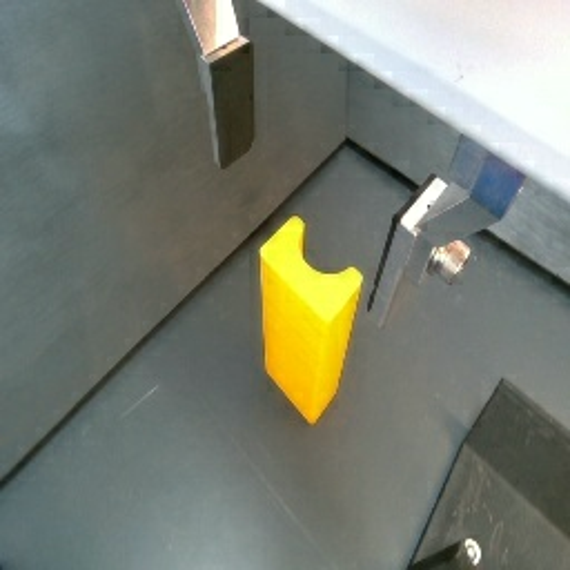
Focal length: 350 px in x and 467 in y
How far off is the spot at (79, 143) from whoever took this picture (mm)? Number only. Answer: 238
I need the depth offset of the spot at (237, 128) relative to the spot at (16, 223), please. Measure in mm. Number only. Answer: -76
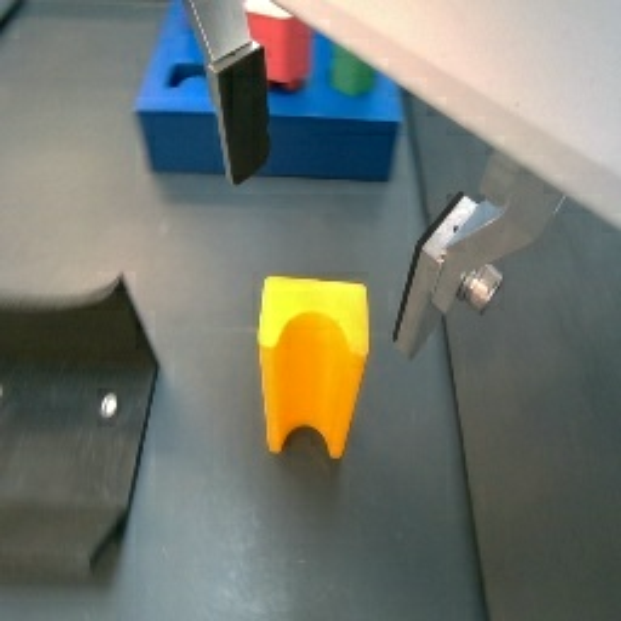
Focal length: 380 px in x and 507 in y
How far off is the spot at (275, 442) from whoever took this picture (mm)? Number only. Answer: 234
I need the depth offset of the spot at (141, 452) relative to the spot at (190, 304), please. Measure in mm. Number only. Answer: -51
